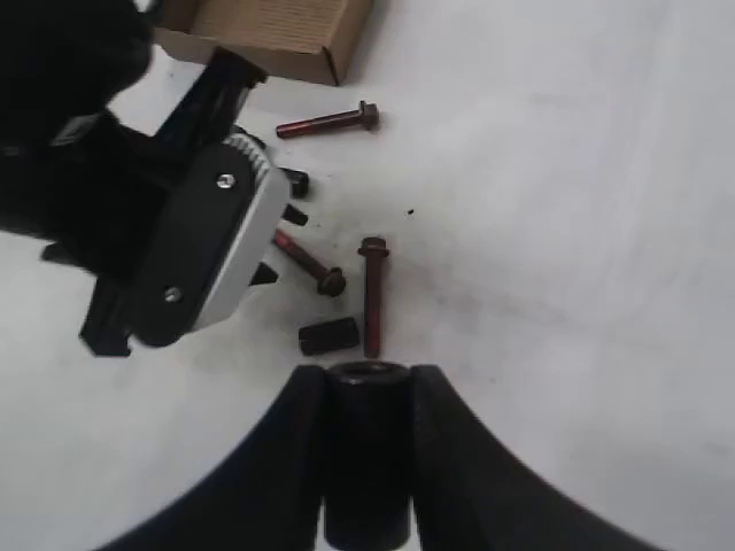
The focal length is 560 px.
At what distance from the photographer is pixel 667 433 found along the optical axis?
29.2 cm

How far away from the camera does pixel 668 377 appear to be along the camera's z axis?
0.989ft

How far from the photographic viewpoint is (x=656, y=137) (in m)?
0.350

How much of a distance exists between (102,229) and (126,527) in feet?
0.727

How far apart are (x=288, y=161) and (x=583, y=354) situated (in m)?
0.229

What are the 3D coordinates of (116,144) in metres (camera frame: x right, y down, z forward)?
(-0.092, -0.039, 0.210)

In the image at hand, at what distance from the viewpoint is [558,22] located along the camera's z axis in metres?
0.394

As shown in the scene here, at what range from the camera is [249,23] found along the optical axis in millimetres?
449

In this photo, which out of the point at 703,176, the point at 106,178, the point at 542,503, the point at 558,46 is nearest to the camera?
the point at 542,503

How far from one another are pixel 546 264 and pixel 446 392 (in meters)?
0.252

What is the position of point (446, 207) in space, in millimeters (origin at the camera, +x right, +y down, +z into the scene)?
(50, -28, 363)

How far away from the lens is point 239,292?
19.5 cm

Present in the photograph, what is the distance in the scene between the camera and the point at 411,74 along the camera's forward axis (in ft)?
1.325

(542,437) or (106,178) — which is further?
(542,437)

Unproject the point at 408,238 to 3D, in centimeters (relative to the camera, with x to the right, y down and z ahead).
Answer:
(2.6, -0.8, 36.1)

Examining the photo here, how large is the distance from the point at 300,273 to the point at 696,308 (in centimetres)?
23.1

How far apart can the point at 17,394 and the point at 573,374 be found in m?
0.355

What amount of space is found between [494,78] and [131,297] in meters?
0.291

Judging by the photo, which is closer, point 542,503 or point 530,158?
point 542,503

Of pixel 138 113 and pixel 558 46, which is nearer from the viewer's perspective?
pixel 558 46

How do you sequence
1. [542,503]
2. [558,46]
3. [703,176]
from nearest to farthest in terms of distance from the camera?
[542,503] < [703,176] < [558,46]

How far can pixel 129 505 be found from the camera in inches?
13.38

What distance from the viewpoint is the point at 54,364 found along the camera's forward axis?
0.384 meters
